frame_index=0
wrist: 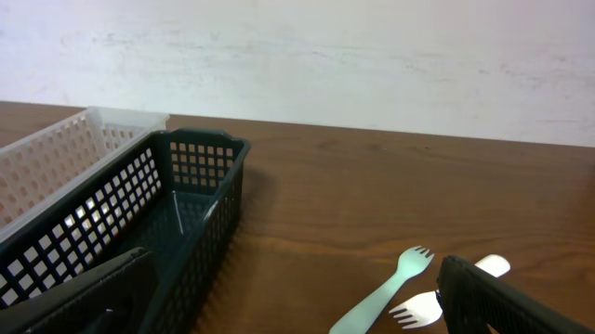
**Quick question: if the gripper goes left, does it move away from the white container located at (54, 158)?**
no

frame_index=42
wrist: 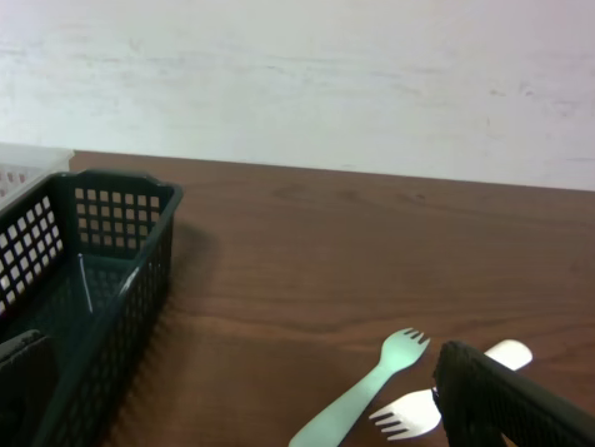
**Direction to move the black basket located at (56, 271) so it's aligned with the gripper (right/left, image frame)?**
right

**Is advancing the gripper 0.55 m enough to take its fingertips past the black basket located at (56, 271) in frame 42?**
yes

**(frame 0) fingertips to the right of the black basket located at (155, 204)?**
yes

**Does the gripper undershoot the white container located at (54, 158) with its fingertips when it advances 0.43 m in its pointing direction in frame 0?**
no

